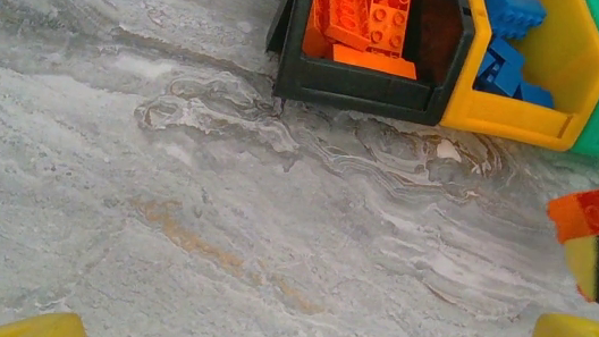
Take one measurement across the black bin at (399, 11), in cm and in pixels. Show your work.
Actual span ≈ 12.8 cm
Edges: (277, 11), (470, 11)
Span in the image = 470 - 277 = 193 px
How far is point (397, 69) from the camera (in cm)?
30.9
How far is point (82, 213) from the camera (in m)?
0.237
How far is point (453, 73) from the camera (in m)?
0.293
